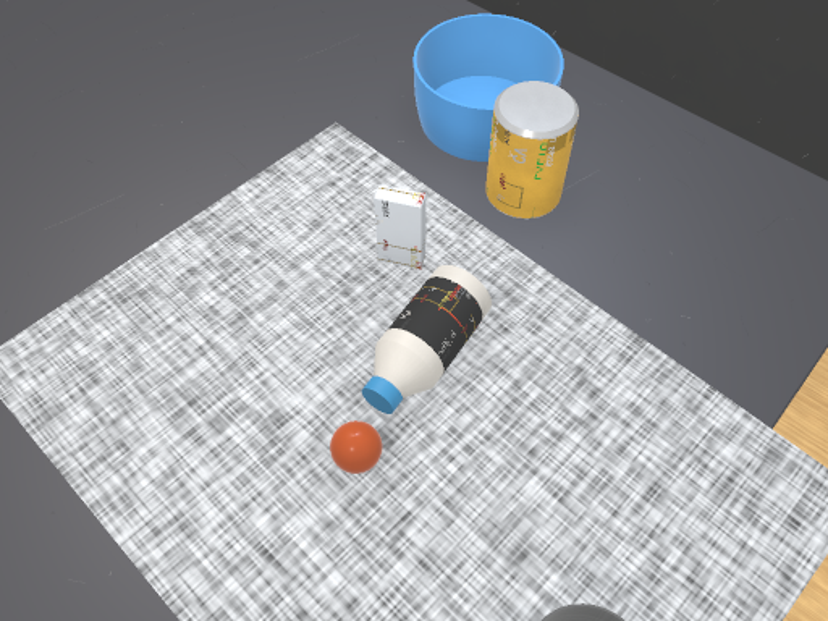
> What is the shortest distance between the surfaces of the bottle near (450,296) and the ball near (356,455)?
Approximately 1.7 cm.
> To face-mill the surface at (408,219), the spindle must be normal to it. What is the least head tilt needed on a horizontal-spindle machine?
Approximately 0°.
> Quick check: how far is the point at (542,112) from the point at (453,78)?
Approximately 21.8 cm.
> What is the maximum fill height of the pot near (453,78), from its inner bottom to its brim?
Approximately 7.2 cm.
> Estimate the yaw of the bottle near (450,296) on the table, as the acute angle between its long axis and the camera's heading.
Approximately 34°.
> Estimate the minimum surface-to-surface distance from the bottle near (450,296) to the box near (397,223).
Approximately 3.0 cm.
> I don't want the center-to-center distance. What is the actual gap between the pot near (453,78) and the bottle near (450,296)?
Approximately 16.9 cm.
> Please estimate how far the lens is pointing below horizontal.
Approximately 55°.
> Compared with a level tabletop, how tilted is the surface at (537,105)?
Approximately 0°.
